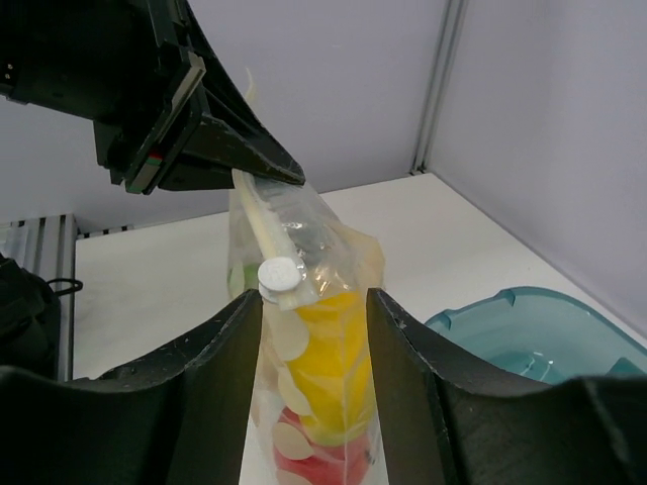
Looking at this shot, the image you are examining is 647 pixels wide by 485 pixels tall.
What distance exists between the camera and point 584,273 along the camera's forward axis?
0.63m

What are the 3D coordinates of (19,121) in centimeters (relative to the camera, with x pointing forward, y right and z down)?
(56.8, -44.1, -18.0)

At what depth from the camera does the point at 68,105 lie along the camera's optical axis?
16.9 centimetres

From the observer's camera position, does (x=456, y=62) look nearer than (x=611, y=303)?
No

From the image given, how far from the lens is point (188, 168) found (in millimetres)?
193

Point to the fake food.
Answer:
(329, 354)

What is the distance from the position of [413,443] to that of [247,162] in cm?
15.4

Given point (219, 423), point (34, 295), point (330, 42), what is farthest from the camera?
point (330, 42)

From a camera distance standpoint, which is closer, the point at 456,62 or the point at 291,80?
the point at 291,80

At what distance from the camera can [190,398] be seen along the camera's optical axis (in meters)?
0.07

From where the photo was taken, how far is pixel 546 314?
48.1 cm

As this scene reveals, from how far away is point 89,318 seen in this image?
50.7 cm

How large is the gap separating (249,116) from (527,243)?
64.1 cm

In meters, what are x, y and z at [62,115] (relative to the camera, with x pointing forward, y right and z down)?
(0.586, -0.391, -0.195)

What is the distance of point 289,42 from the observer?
2.154ft

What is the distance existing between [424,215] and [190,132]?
625 millimetres

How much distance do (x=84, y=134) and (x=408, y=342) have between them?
680 millimetres

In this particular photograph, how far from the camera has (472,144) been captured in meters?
0.78
